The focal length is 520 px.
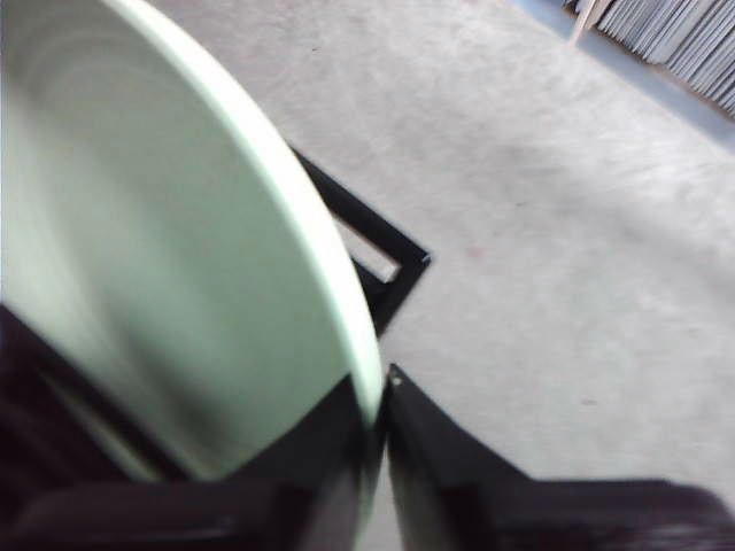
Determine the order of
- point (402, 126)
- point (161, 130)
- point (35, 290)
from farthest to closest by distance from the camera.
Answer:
point (402, 126), point (35, 290), point (161, 130)

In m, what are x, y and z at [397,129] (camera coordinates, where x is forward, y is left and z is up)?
(0.474, -0.020, 0.134)

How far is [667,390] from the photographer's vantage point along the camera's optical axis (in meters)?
0.39

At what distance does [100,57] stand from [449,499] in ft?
0.43

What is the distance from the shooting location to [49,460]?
19.2cm

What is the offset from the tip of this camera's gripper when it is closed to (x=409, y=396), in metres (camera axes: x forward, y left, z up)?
(-0.023, -0.007, 0.002)

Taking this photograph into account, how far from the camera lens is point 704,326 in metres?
0.45

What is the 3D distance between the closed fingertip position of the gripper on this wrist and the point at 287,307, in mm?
30

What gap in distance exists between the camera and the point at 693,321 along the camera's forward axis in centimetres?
45.1

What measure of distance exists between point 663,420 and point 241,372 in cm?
33.5

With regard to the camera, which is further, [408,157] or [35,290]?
[408,157]

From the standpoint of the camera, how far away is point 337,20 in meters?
0.55

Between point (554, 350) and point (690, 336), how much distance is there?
14.6 cm

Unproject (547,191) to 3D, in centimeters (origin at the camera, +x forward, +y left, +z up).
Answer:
(49.4, -16.1, 8.0)

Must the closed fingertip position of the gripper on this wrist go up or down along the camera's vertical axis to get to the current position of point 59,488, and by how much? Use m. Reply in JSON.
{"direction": "down", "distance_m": 0.051}

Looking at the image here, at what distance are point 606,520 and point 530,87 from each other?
2.036ft

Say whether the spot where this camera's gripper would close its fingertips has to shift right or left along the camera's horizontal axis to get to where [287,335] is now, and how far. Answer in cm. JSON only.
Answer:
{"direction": "left", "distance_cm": 2.4}

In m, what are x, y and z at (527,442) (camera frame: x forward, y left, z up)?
(0.326, -0.094, -0.104)

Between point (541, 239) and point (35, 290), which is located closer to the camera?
point (35, 290)

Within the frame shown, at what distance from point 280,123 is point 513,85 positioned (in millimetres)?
302

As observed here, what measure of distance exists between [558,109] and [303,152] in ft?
1.09

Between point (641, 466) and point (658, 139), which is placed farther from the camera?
point (658, 139)

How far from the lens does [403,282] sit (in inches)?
11.47

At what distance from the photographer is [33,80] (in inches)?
5.75

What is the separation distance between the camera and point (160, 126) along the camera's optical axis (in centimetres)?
13.0

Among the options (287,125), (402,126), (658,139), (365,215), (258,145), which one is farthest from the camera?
(658,139)

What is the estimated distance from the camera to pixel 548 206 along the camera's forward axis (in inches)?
18.94
